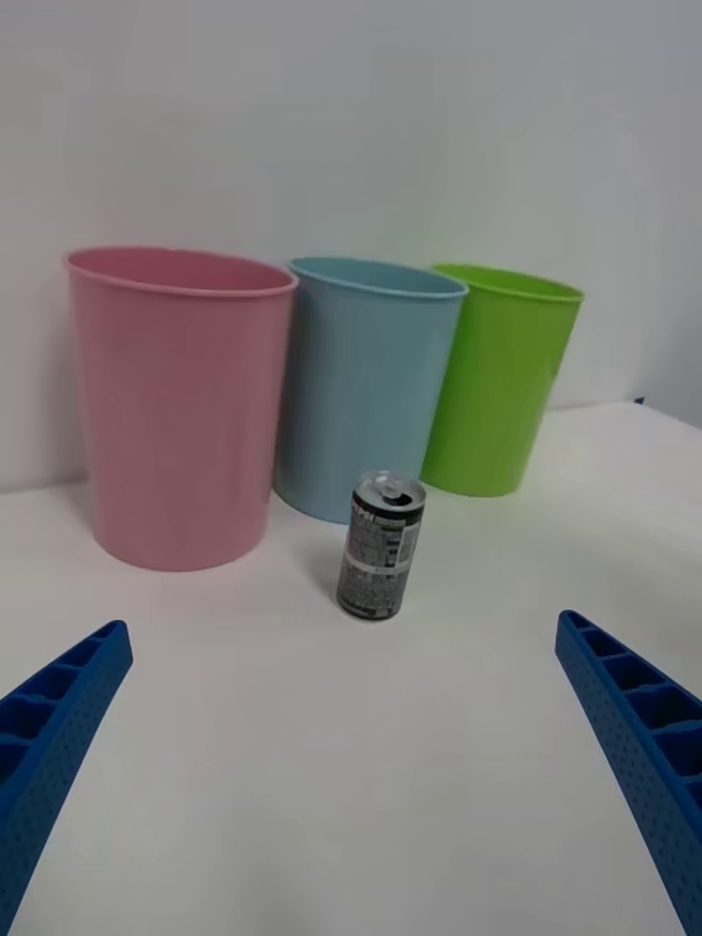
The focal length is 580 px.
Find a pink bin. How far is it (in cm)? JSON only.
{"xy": [182, 382], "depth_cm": 38.3}
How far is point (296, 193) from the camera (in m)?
0.529
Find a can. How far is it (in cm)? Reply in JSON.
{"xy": [386, 518], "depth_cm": 39.3}
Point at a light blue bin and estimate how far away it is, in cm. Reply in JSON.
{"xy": [366, 366], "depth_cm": 47.9}
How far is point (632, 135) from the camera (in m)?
0.709
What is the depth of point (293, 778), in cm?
30.9
